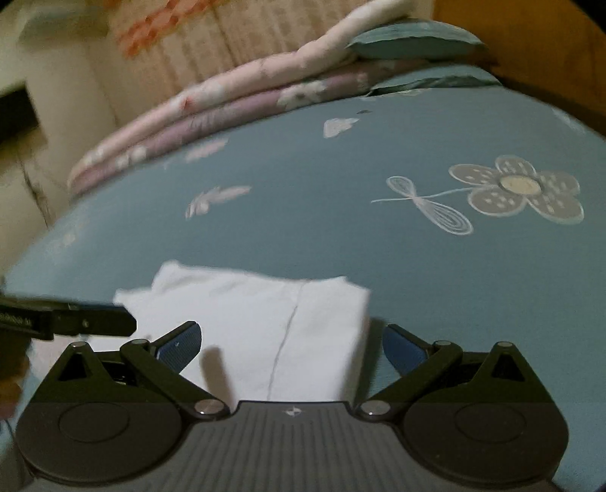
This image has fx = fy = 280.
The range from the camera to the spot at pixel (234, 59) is 185 cm.
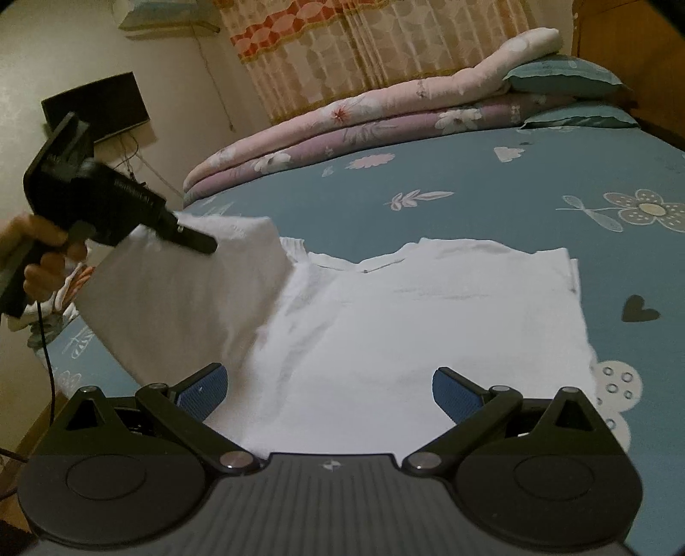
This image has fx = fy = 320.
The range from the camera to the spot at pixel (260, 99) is 247 cm.
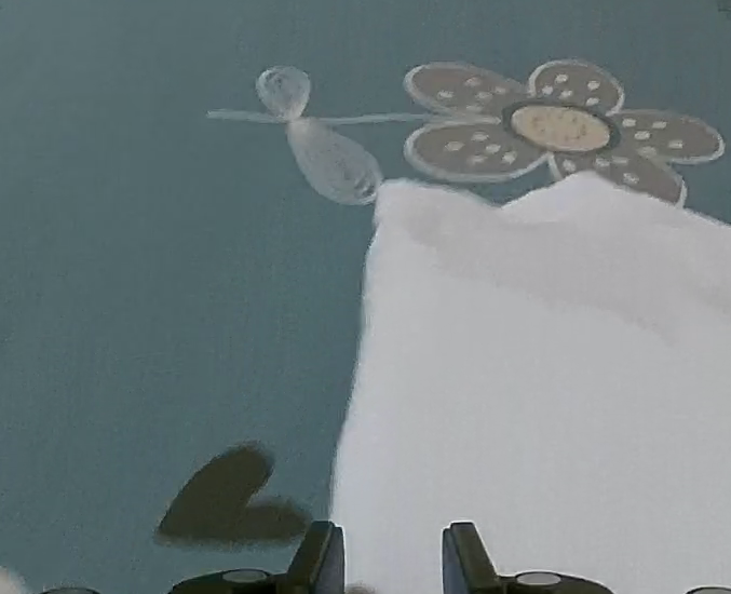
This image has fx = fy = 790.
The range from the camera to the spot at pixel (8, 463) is 23 cm.
